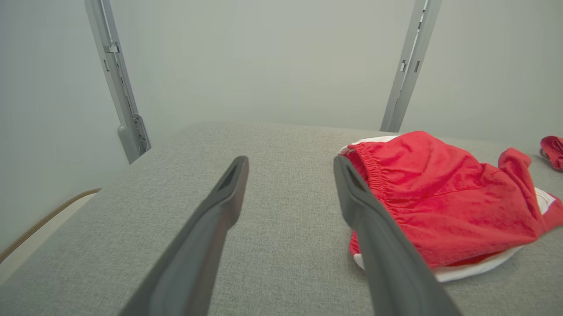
Along the camera's optical axis, how much farther is the spot at pixel x=434, y=223 than the spot at pixel x=371, y=221? Round it.
0.14 m.
Along the camera's optical axis, how much farther is the spot at pixel x=497, y=93 than the spot at pixel x=117, y=217? Round it.
0.45 m.
Along the camera's optical axis, how much farther is the spot at pixel x=161, y=138 than the spot at pixel x=111, y=228? Round it.
0.68 m.
Could you estimate how far the spot at pixel x=472, y=292 is from the camera? Round it.
0.19 m.
